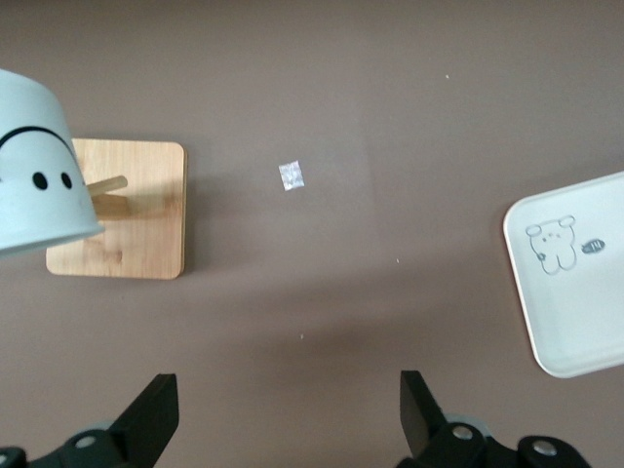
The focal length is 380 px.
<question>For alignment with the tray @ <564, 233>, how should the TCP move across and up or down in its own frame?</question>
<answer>The gripper is lined up with the tray @ <564, 233> once it moves 30.6 cm right and 4.3 cm up.</answer>
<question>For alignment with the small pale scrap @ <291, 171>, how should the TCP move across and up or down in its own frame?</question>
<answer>The gripper is lined up with the small pale scrap @ <291, 171> once it moves 1.9 cm left and 11.6 cm up.</answer>
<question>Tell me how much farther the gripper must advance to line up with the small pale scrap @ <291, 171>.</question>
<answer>The remaining forward travel before the fingers are even with the small pale scrap @ <291, 171> is 29.3 cm.</answer>
